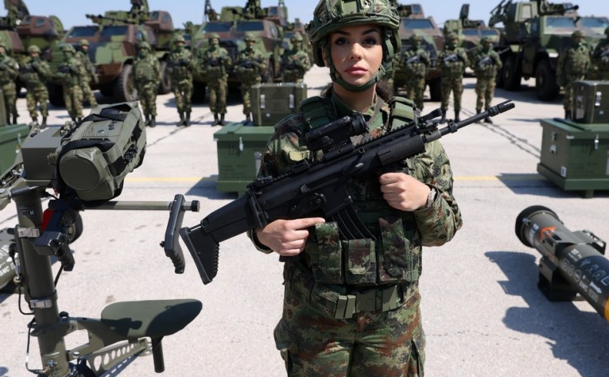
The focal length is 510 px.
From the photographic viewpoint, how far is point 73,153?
1868 mm

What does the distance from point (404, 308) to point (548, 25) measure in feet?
46.3

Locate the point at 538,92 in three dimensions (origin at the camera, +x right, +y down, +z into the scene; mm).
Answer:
(6695, -2739, 14193)

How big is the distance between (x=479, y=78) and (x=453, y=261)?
744 centimetres

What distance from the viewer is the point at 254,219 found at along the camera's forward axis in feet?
5.69

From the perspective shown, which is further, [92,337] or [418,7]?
[418,7]

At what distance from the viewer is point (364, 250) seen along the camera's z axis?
165cm

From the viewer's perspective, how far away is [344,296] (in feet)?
5.46

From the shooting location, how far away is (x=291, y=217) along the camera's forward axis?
1.73 meters

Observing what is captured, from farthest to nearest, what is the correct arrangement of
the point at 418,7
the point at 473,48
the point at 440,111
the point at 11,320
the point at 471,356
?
the point at 473,48 → the point at 418,7 → the point at 11,320 → the point at 471,356 → the point at 440,111

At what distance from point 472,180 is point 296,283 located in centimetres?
538

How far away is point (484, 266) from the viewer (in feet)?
13.8

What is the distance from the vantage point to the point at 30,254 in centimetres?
218

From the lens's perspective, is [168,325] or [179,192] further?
[179,192]

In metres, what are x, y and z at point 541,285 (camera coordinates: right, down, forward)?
(1.76, 0.73, 3.74)

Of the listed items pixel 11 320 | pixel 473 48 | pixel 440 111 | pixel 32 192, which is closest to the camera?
pixel 440 111

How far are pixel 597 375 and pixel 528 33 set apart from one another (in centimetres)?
1365

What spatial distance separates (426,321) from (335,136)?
2.18 metres

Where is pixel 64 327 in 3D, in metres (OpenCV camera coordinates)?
(-1.07, 0.62, 2.31)

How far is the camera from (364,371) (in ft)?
5.85

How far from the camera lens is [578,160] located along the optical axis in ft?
18.7

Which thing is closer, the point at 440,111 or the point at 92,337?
the point at 440,111

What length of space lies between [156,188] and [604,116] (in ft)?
18.4
